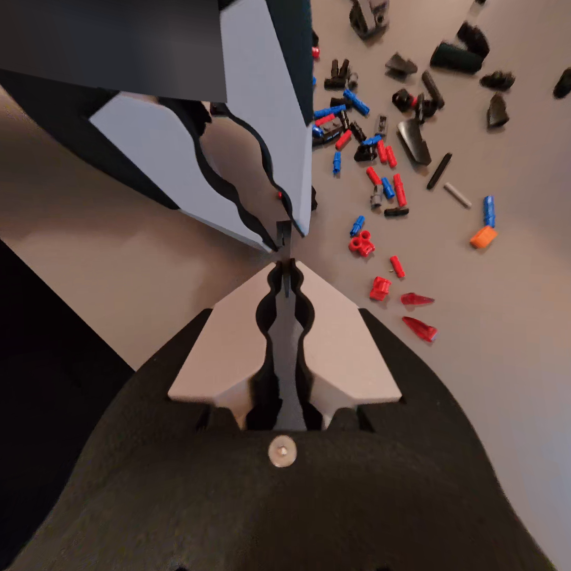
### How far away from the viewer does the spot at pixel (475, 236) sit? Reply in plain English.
Measured from the camera, the spot at pixel (475, 236) is 168 millimeters away.

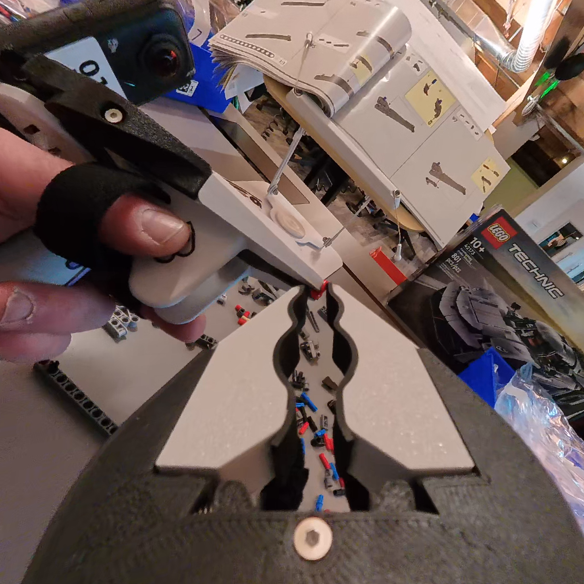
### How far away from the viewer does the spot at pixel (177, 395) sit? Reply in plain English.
Measured from the camera, the spot at pixel (177, 395) is 79 millimeters away.

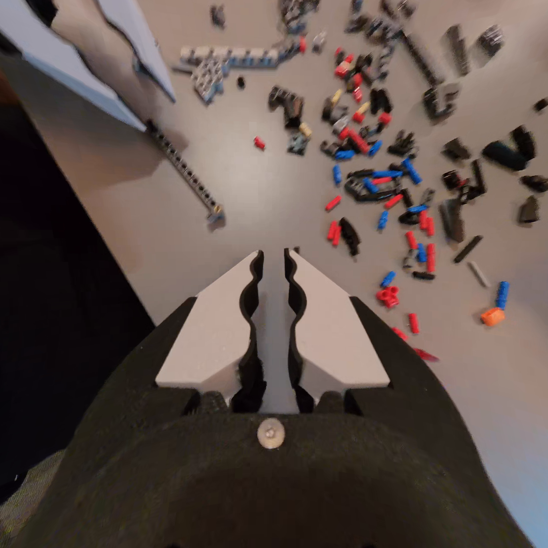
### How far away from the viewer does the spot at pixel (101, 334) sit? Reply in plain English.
Measured from the camera, the spot at pixel (101, 334) is 290 millimeters away.

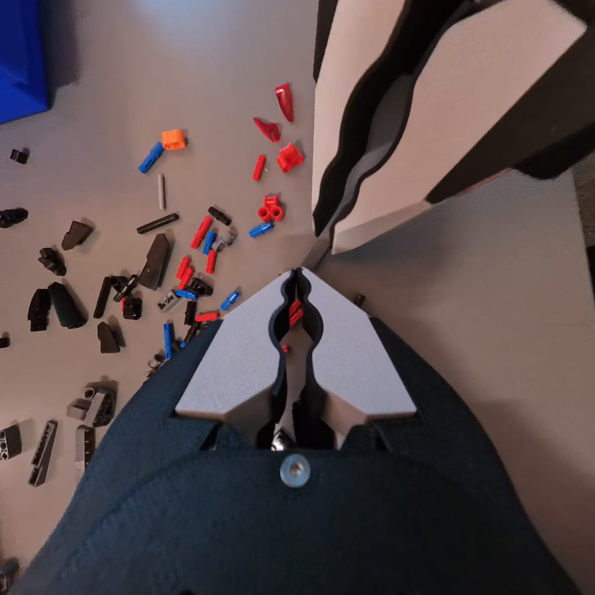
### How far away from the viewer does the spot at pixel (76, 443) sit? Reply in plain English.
Measured from the camera, the spot at pixel (76, 443) is 179 millimeters away.

